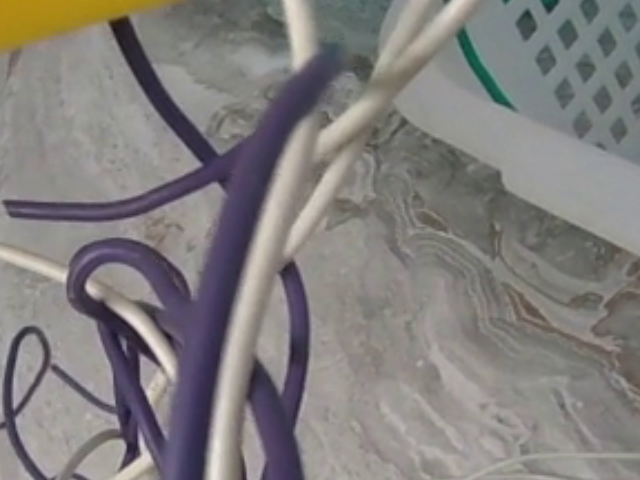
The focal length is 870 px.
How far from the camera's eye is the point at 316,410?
30.2 centimetres

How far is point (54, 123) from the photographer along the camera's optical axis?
1.508 ft

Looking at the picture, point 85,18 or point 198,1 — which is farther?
point 198,1

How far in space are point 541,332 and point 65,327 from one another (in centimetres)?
20.3

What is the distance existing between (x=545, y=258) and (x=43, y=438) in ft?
0.681

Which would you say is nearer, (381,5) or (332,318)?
(332,318)

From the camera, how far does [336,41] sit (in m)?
0.401

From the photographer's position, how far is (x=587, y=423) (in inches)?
10.42

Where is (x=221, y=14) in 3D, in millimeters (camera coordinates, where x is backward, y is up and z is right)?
(-448, 116, -51)

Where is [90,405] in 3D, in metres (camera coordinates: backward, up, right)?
(-0.344, -0.068, -0.094)

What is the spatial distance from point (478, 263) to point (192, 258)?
0.403 ft

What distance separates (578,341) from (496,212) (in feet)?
0.193

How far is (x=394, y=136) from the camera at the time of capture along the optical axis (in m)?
0.357

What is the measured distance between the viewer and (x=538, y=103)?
0.263 m

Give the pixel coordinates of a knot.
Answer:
(121, 292)

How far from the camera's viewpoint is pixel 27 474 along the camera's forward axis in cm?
33.8

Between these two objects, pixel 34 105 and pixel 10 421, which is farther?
pixel 34 105

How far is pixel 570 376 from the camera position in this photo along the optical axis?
0.274 metres
